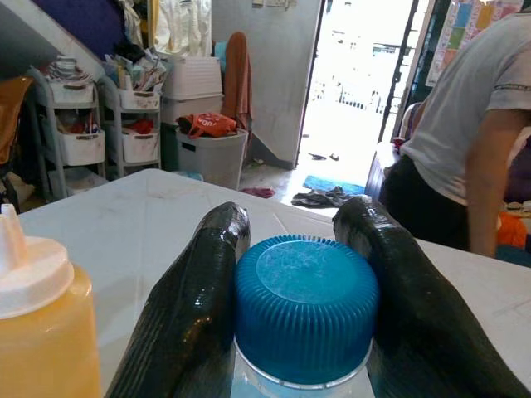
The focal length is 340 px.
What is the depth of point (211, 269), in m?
0.07
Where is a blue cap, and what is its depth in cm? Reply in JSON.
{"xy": [304, 306], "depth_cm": 6.0}
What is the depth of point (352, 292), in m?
0.06
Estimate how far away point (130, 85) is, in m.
1.60
